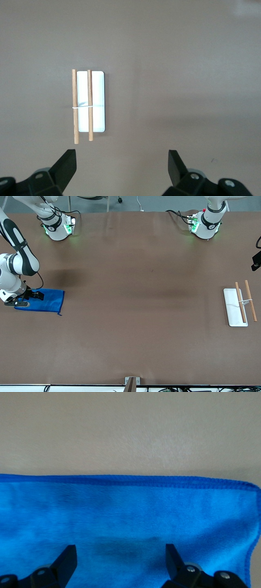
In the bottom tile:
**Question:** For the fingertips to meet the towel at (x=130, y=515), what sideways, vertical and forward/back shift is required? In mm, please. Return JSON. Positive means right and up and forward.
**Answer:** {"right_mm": 10, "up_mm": 35, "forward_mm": 1}

